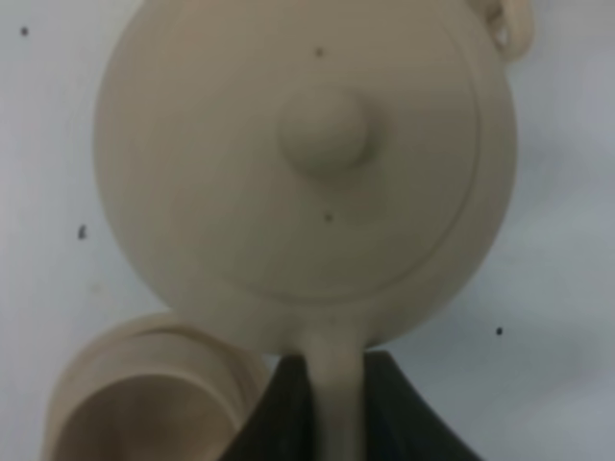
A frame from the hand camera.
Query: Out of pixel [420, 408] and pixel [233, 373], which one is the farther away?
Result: Pixel [233, 373], by depth.
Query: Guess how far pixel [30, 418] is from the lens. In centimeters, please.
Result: Close to 18.5 cm.
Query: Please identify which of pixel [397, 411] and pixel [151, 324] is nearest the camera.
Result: Pixel [397, 411], I think.
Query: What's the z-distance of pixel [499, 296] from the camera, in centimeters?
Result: The depth is 22.6 cm.
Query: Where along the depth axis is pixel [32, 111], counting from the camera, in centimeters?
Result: The camera is 18.1 cm from pixel [32, 111].
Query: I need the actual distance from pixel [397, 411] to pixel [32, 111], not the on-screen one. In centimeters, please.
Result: Around 14.8 cm, point to point.
